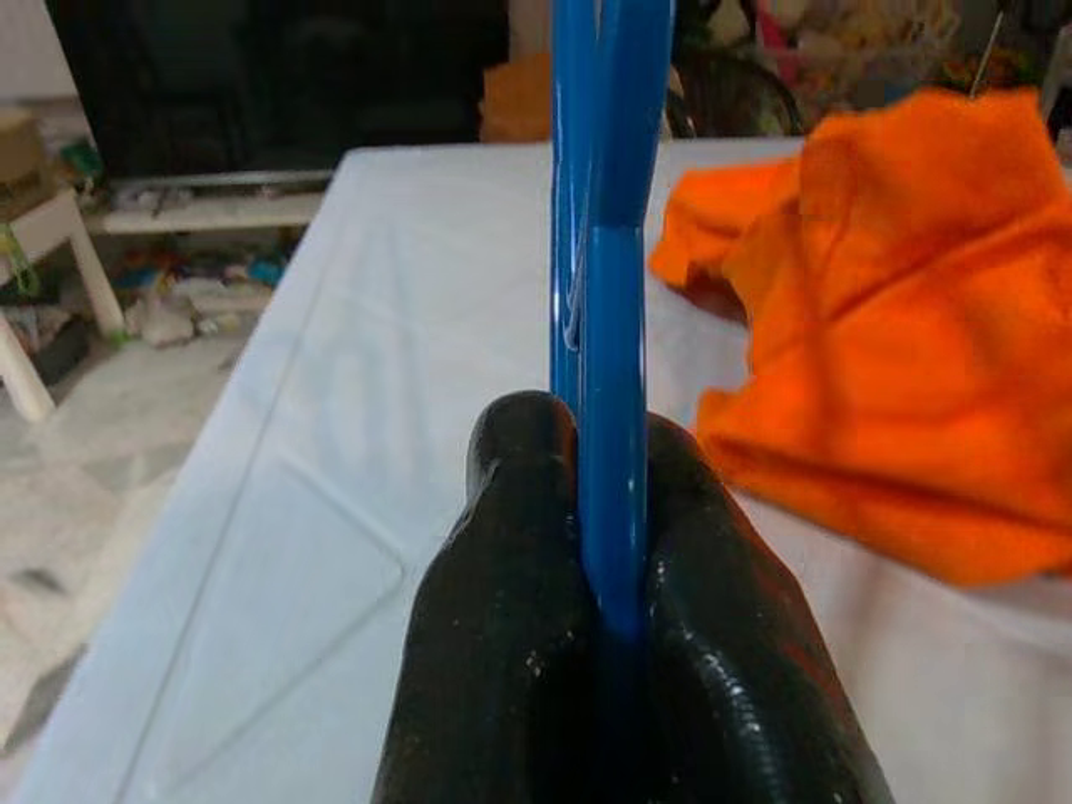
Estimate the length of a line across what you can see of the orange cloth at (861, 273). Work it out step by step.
Actual size ≈ 14.9 cm
Endpoints: (861, 116), (861, 541)
Size in the image = 541 - 116 = 425 px
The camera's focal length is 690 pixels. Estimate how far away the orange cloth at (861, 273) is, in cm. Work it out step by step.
Distance from the camera = focal length * actual size / size in the image = 690 * 14.9 / 425 = 24.2 cm
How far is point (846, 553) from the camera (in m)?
0.232
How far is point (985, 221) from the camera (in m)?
0.229
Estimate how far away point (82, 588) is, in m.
1.144
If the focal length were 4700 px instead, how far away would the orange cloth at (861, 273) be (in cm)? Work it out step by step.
Distance from the camera = focal length * actual size / size in the image = 4700 * 14.9 / 425 = 164.8 cm
